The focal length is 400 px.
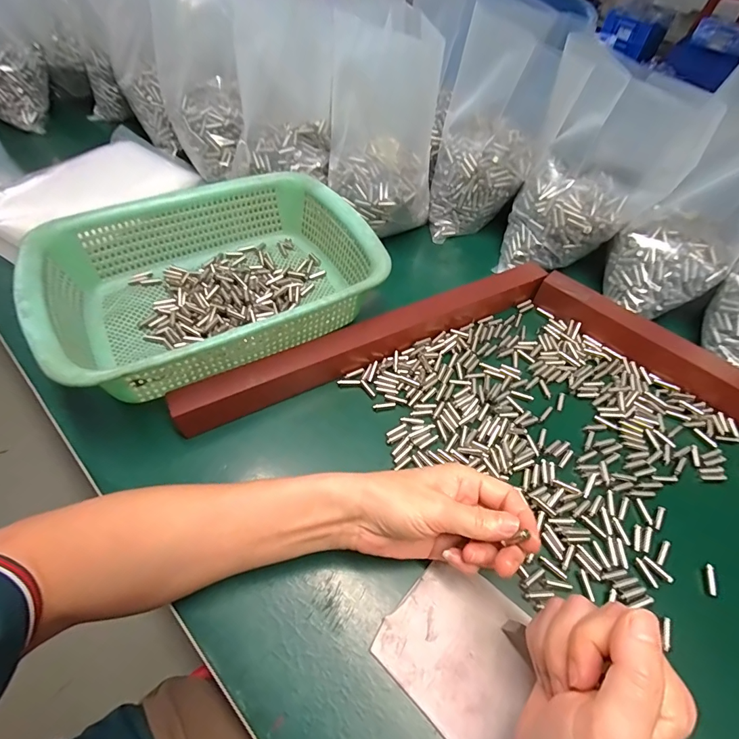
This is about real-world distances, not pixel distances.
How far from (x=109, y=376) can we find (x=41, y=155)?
1.976 feet

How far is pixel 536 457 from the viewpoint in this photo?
342 mm

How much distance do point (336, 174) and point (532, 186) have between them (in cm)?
22.6

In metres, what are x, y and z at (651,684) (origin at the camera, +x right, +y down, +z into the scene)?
(0.111, 0.124, 0.158)

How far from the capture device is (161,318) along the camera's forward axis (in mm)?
408

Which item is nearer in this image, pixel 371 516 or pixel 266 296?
pixel 371 516

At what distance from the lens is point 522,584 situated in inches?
11.20

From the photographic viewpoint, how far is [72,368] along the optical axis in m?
0.275

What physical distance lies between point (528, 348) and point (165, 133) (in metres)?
0.590

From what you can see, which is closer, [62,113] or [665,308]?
[665,308]

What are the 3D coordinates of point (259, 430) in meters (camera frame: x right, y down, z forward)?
(-0.098, 0.054, 0.356)

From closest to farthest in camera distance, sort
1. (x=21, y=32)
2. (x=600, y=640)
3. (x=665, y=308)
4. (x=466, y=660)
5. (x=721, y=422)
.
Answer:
1. (x=600, y=640)
2. (x=466, y=660)
3. (x=721, y=422)
4. (x=665, y=308)
5. (x=21, y=32)

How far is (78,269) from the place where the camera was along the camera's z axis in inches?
15.53

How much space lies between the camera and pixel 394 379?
38.5cm

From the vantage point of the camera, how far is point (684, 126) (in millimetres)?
368

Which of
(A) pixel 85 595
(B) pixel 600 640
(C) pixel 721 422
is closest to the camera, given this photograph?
(B) pixel 600 640

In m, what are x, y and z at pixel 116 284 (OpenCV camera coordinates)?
(-0.268, -0.090, 0.425)

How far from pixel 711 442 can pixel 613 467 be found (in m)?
0.101

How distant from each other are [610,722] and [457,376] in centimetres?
27.1

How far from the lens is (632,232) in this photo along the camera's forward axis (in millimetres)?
421

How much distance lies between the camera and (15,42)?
1.818 feet

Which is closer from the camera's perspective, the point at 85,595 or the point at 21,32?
the point at 85,595

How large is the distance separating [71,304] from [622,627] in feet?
1.533
